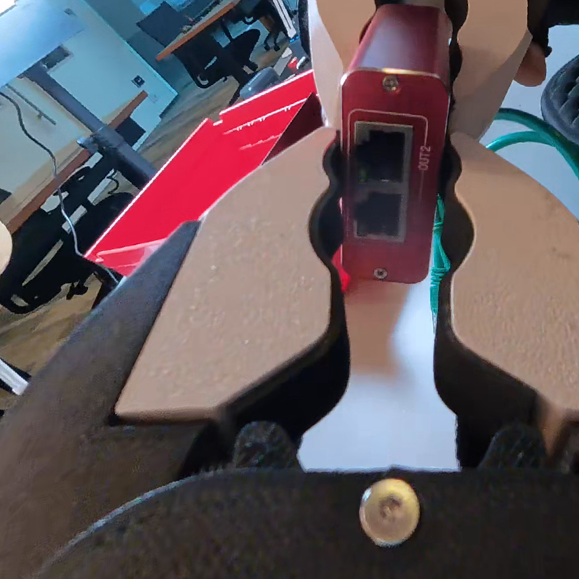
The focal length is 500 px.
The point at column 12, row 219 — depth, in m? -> Looks like 1.881 metres.
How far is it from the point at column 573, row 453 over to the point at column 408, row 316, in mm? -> They're about 269 millimetres apart.
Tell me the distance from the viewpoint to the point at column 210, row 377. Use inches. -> About 3.0 inches from the camera.
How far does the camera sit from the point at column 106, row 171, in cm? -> Looks like 223.5 centimetres.
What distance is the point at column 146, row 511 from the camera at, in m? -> It's 0.060 metres away.
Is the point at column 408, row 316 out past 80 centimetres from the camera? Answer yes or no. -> no
